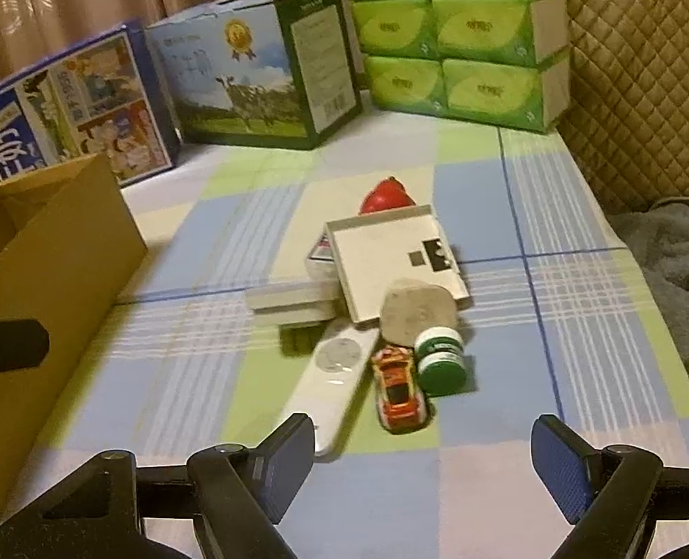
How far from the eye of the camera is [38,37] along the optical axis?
150.6 centimetres

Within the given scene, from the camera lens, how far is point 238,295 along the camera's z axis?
0.453m

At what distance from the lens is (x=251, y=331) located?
1.354 ft

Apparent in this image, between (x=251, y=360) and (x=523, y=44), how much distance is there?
1.381 feet

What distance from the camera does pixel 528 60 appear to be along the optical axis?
0.503 meters

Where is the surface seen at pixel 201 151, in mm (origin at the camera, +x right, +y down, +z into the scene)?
(-218, -191, 741)

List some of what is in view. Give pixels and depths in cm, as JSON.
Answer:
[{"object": "green-capped jar", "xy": [440, 360], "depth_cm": 30.5}, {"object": "quilted chair", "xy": [667, 85], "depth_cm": 63.2}, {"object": "white remote", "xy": [332, 386], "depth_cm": 32.8}, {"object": "open cardboard box", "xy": [30, 299], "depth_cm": 38.0}, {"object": "beige block", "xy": [418, 313], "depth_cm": 33.7}, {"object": "flat white box", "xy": [401, 261], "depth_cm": 38.8}]

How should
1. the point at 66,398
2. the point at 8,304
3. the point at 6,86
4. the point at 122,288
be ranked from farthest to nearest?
1. the point at 6,86
2. the point at 122,288
3. the point at 66,398
4. the point at 8,304

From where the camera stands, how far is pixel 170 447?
337 millimetres

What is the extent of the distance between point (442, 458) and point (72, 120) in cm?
65.0

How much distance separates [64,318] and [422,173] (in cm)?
38.6

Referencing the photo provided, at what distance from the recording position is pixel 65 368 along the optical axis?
416 millimetres

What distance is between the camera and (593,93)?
658mm

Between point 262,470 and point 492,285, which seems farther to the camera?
point 492,285

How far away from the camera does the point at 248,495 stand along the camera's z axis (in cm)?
7.8

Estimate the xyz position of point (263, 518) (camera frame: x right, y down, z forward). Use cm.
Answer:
(-1.3, 3.5, 7.1)

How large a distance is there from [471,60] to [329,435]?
0.457 metres

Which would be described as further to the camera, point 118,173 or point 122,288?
point 118,173
